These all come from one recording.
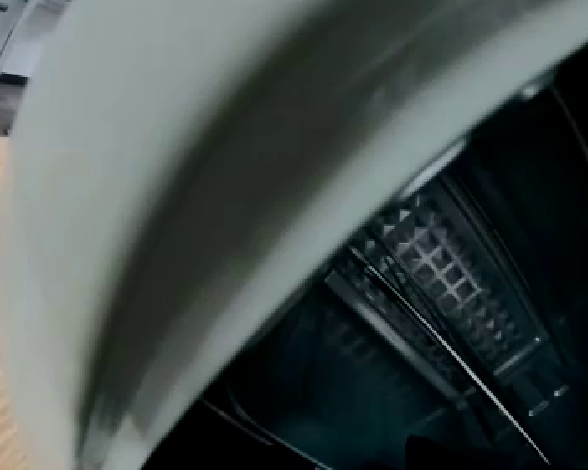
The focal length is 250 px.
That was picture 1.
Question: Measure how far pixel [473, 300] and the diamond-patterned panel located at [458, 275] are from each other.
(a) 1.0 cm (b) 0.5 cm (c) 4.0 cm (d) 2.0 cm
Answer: (c) 4.0 cm

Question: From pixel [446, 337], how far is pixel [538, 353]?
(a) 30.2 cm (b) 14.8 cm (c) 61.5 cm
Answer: (b) 14.8 cm

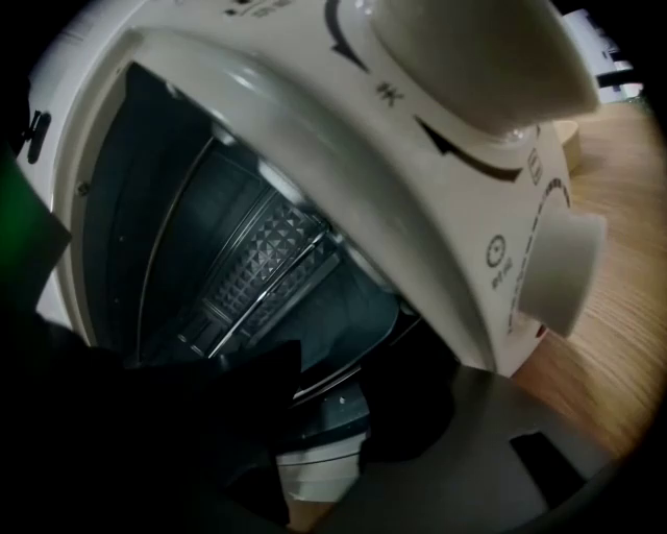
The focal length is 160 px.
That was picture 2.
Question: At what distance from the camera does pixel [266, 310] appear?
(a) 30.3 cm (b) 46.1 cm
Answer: (a) 30.3 cm

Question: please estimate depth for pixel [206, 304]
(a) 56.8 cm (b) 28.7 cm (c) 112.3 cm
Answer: (b) 28.7 cm

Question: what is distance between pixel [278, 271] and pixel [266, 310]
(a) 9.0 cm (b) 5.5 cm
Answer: (a) 9.0 cm

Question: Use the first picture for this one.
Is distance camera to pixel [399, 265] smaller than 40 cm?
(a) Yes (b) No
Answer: (a) Yes

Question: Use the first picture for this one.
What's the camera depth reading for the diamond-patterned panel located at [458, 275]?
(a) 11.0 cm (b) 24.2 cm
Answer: (b) 24.2 cm

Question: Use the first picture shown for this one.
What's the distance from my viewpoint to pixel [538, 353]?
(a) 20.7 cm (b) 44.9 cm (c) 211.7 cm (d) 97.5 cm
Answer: (a) 20.7 cm

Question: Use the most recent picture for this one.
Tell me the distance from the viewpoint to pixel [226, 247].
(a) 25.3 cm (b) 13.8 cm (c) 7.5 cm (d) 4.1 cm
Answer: (a) 25.3 cm

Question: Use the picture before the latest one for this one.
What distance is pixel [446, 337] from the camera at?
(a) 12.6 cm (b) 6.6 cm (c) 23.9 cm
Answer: (c) 23.9 cm

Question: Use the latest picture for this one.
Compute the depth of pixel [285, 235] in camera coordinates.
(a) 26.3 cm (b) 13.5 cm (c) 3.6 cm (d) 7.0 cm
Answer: (a) 26.3 cm

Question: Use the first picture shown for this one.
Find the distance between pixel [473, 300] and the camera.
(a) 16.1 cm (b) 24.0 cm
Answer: (b) 24.0 cm

